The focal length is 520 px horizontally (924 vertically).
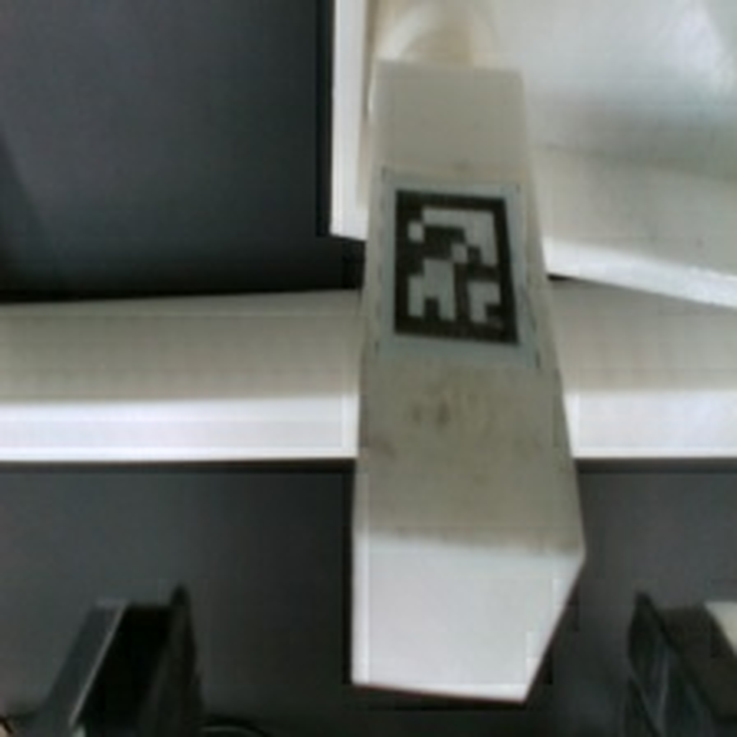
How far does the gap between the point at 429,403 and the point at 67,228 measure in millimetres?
170

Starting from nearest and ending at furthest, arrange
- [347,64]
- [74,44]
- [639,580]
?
1. [347,64]
2. [74,44]
3. [639,580]

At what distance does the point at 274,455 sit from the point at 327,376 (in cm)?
2.8

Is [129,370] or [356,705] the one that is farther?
[356,705]

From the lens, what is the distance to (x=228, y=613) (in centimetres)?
32.4

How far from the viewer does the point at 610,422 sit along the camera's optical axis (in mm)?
175

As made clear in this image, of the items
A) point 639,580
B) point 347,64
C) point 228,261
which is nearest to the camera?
point 347,64

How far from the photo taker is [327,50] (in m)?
0.155

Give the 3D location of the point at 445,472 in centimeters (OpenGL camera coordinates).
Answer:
(1.0, -0.9, -7.3)

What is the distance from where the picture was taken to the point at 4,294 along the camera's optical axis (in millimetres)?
211

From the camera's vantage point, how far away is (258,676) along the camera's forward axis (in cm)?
36.4

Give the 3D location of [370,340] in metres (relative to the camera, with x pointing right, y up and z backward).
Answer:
(-0.001, 0.002, -0.082)

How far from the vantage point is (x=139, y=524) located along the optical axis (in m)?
0.283

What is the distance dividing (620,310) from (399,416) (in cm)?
13.4

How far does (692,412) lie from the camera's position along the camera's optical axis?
170 millimetres

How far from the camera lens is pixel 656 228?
0.150 m

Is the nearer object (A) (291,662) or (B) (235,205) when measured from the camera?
(B) (235,205)

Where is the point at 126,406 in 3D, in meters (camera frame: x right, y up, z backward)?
(-0.091, -0.009, -0.193)

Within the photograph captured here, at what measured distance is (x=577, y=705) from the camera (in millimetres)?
349

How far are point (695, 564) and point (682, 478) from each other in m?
0.049

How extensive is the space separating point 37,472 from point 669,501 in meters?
0.310

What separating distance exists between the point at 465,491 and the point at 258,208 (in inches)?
5.07

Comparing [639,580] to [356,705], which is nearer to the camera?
[639,580]
